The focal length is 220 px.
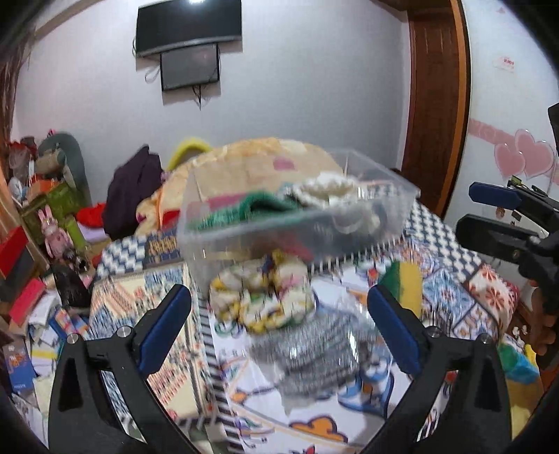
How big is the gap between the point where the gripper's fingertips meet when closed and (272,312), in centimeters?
4.7

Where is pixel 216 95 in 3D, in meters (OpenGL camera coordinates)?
(-0.445, 0.909, -1.258)

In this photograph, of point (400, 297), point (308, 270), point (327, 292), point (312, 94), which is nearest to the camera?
point (400, 297)

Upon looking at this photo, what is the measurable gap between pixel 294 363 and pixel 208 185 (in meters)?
0.256

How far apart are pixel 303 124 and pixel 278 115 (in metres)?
0.230

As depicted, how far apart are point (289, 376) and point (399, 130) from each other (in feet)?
8.382

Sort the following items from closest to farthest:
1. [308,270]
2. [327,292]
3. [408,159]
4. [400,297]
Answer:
[400,297]
[327,292]
[308,270]
[408,159]

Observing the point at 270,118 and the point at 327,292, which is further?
the point at 270,118

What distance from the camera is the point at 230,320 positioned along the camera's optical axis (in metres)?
0.177

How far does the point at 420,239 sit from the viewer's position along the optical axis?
255 mm

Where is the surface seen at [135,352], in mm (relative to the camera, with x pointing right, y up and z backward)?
(-51, -45, -53)

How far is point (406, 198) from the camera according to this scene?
0.680ft

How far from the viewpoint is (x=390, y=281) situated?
167 mm

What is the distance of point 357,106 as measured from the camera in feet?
5.435

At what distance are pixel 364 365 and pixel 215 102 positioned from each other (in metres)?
1.596

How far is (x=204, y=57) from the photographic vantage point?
3.335 feet

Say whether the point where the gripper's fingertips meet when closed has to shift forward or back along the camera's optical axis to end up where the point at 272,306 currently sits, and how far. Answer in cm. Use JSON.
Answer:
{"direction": "forward", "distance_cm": 3.8}

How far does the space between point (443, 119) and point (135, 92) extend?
100.59 inches

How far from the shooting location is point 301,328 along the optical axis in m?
0.148

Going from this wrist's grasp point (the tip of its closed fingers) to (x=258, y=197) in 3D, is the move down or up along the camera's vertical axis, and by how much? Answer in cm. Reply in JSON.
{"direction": "up", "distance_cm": 5.7}

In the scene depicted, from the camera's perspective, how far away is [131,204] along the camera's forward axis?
0.636m

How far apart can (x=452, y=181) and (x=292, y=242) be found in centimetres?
142.6

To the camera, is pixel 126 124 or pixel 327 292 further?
pixel 126 124

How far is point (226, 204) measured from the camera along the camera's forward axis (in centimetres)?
32.0

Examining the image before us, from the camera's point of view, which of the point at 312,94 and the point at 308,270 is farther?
the point at 312,94

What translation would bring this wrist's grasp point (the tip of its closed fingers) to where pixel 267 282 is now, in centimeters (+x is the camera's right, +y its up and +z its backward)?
(-1.1, -1.6, -5.7)

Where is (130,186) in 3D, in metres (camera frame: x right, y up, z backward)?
(-0.568, 0.148, -0.663)
